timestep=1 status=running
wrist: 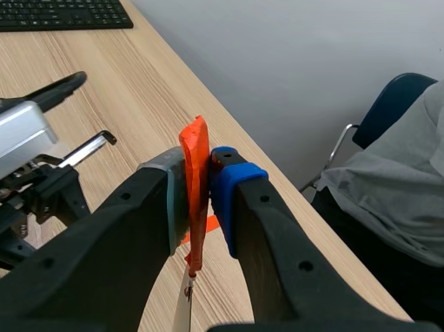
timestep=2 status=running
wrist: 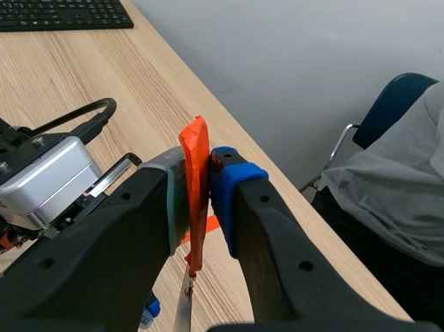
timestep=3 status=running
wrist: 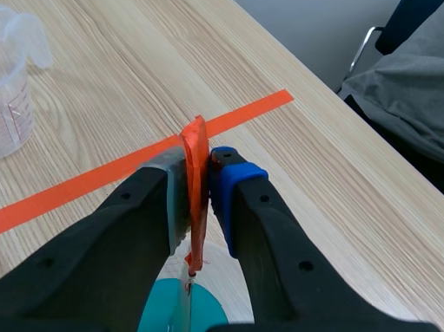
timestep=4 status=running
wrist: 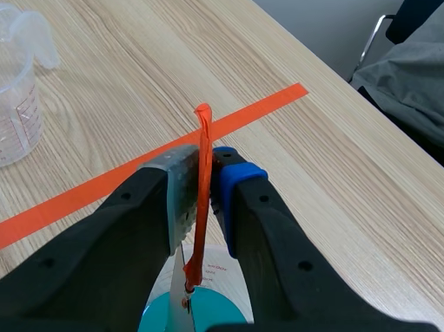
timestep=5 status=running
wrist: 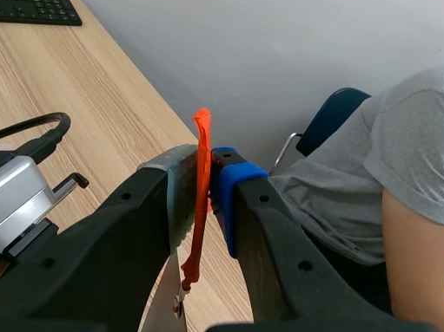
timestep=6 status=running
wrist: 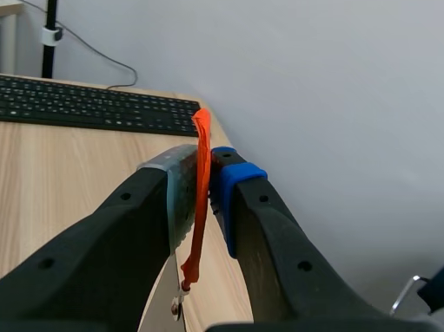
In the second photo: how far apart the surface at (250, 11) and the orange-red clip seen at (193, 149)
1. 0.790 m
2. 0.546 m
1
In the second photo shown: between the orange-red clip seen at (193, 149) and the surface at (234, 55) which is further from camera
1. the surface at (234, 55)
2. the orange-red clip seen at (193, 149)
1
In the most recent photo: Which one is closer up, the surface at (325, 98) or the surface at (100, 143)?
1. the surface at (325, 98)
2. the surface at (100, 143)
2
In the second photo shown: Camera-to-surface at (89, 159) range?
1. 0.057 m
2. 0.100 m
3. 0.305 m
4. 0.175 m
4
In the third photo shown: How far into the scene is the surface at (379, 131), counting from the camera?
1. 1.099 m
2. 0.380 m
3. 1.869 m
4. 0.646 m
4
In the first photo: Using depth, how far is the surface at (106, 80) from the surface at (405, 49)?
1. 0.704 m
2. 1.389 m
1
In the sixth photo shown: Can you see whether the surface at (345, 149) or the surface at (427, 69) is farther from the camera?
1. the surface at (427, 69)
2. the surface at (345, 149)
2
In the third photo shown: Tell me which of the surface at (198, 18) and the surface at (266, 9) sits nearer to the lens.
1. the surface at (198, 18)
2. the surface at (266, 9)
1
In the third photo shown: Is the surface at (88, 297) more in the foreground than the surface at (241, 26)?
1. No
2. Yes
2
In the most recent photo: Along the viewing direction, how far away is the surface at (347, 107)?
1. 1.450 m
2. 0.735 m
2
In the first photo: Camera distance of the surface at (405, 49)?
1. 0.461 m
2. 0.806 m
2
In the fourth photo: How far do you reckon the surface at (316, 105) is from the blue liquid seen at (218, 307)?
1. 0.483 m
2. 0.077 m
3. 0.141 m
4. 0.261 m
4
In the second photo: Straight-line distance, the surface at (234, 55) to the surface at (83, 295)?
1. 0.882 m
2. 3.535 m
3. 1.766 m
1
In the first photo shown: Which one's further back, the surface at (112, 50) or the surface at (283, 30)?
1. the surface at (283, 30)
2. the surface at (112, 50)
1
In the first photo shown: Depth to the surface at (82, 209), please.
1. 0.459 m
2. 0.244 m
2
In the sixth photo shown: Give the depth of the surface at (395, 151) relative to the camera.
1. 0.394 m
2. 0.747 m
2
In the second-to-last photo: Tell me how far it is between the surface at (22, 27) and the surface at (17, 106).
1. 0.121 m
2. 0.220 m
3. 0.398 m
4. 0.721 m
2
